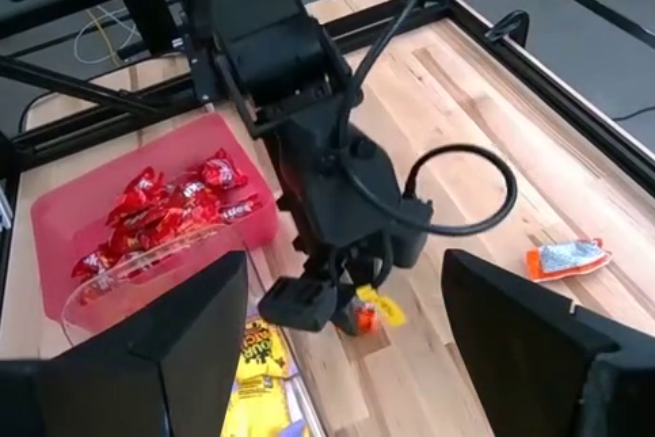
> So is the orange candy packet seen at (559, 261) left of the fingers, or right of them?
right
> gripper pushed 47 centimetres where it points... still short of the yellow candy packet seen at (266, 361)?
no
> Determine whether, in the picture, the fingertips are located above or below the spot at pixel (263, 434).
above
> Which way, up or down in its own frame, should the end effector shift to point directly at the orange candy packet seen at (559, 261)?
down
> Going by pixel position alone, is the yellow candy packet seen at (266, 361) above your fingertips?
no
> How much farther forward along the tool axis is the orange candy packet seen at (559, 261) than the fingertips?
around 26.9 centimetres
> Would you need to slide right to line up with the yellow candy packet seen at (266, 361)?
no
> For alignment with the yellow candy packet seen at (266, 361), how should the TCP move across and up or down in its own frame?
left: 5.2 centimetres; down: 23.7 centimetres
